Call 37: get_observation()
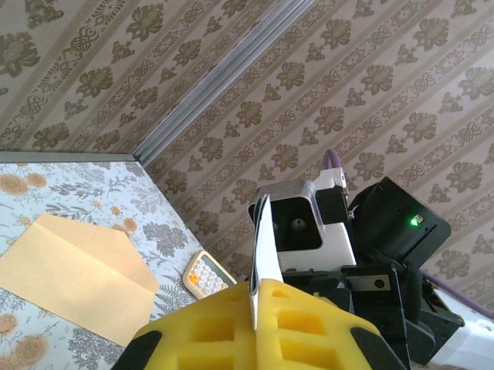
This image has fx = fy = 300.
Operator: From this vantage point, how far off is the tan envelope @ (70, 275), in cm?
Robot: Depth: 42 cm.
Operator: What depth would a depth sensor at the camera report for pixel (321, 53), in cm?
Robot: Estimated at 70 cm.
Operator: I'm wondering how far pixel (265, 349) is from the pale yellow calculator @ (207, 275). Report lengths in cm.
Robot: Around 61 cm, point to point.
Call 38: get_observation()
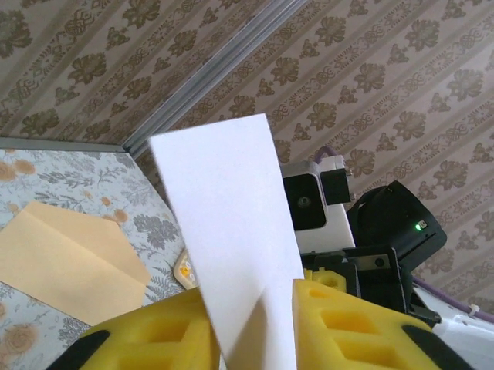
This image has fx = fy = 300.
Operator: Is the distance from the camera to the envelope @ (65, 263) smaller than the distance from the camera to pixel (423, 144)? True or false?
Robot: True
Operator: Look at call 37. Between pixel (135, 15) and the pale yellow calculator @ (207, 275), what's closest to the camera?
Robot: It's pixel (135, 15).
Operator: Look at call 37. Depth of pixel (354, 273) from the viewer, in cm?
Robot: Roughly 20 cm.
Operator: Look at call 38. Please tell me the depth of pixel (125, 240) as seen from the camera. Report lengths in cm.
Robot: 50 cm, roughly.
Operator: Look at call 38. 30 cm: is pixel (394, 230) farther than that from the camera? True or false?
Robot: False
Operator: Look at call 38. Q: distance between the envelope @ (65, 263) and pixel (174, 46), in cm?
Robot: 44 cm or so.
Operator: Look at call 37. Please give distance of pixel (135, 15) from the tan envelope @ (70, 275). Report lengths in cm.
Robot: They're about 40 cm apart.
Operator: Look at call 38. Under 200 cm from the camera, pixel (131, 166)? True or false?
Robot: True
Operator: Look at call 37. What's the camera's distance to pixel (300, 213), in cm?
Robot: Estimated at 18 cm.
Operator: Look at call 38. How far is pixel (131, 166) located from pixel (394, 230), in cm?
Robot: approx 64 cm
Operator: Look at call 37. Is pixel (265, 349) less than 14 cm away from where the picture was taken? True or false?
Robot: True
